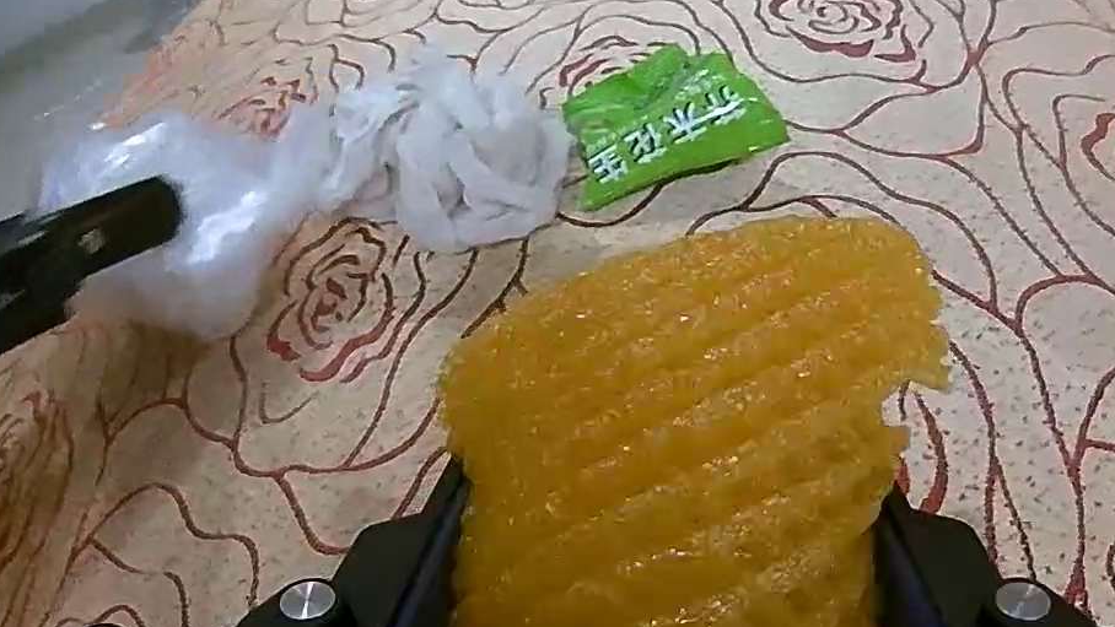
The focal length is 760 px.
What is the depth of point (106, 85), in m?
1.420
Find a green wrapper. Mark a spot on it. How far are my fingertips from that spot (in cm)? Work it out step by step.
Where the fingertips would meet: at (673, 482), depth ≈ 12.9 cm
Green wrapper: at (674, 129), depth ≈ 21.1 cm
Forward = object depth − fingertip depth = 21.1 − 12.9 = 8.2 cm
Right of the fingertips ≈ 0.1 cm
Down from the fingertips ≈ -7.7 cm
Distance = √(forward² + right² + down²) = √(8.2² + 0.1² + (-7.7)²) = 11.2 cm
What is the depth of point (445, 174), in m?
0.197
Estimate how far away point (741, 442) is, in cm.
9.0
